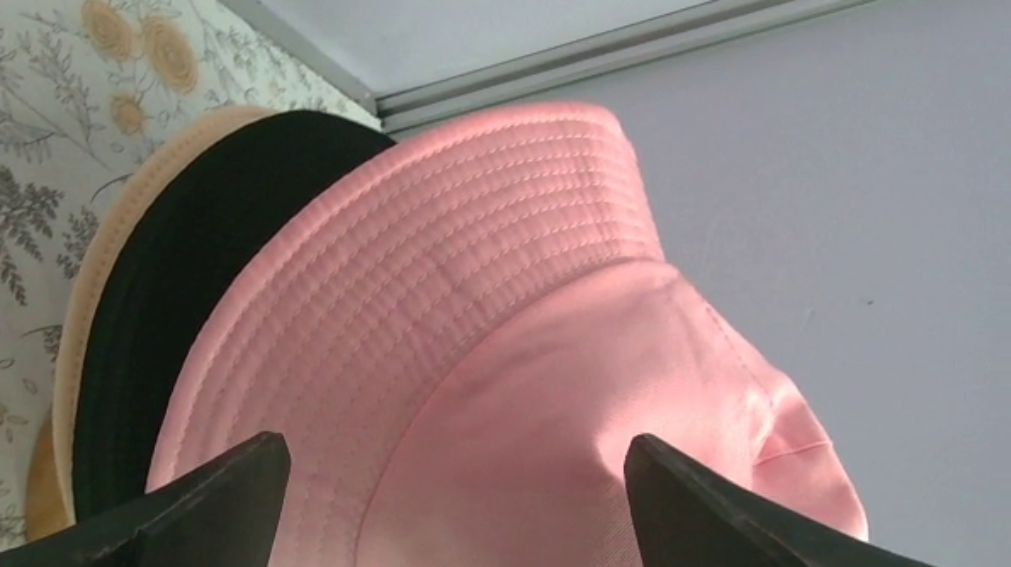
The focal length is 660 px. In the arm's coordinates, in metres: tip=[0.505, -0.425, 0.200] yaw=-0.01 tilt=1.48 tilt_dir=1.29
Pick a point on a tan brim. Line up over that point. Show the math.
Tan brim: at (68, 342)
Going straight down, the gripper lands at: (95, 486)
Gap right in the picture ≈ -0.017 m
Gap up in the picture ≈ 0.038 m
Picture right, in the arm's axes = (cos(yaw), sin(yaw)) = (cos(-0.01), sin(-0.01)) = (1.000, -0.010)
Picture up, in the arm's axes = (-sin(yaw), cos(yaw)) = (0.010, 1.000)
Move = gap right * picture right + gap up * picture up = -0.017 * (1.000, -0.010) + 0.038 * (0.010, 1.000) = (-0.017, 0.038) m
Target = tip + move = (0.505, -0.425) + (-0.017, 0.038) = (0.488, -0.387) m
Distance to move = sqrt((-0.017)^2 + 0.038^2) = 0.042 m
Lined up to begin with (within 0.02 m)? 0.042 >= 0.02, so no
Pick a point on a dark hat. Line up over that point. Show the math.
Dark hat: at (179, 275)
Going straight down, the gripper lands at: (95, 486)
Gap right in the picture ≈ -0.009 m (measured in the arm's xy plane; from this camera angle, the point appears right of the landing spot)
Gap up in the picture ≈ 0.058 m
Picture right, in the arm's axes = (cos(yaw), sin(yaw)) = (cos(-0.01), sin(-0.01)) = (1.000, -0.010)
Picture up, in the arm's axes = (-sin(yaw), cos(yaw)) = (0.010, 1.000)
Move = gap right * picture right + gap up * picture up = -0.009 * (1.000, -0.010) + 0.058 * (0.010, 1.000) = (-0.008, 0.058) m
Target = tip + move = (0.505, -0.425) + (-0.008, 0.058) = (0.497, -0.367) m
Distance to move = sqrt((-0.008)^2 + 0.058^2) = 0.059 m
Lined up to begin with (within 0.02 m)? 0.059 >= 0.02, so no
